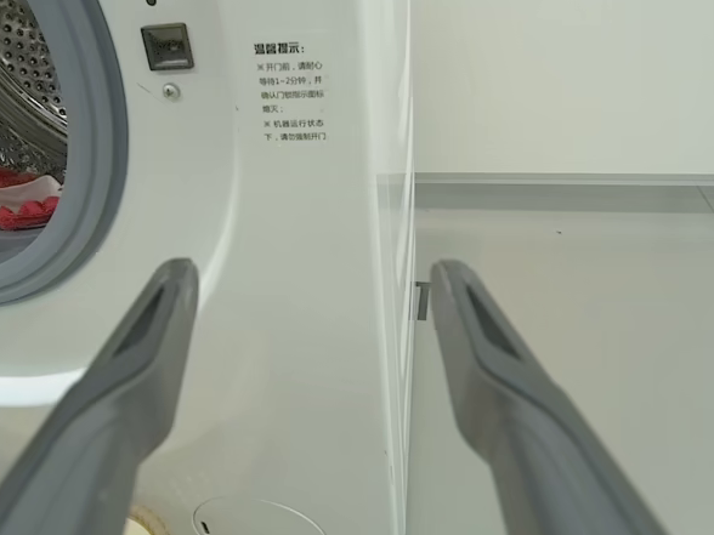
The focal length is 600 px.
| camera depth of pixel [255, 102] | 0.237 meters |
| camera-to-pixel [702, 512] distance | 0.534 meters |
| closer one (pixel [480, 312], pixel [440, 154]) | pixel [480, 312] |
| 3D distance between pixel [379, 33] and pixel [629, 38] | 0.612 meters |
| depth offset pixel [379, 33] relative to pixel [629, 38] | -0.492 meters |
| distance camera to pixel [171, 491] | 0.423 meters |
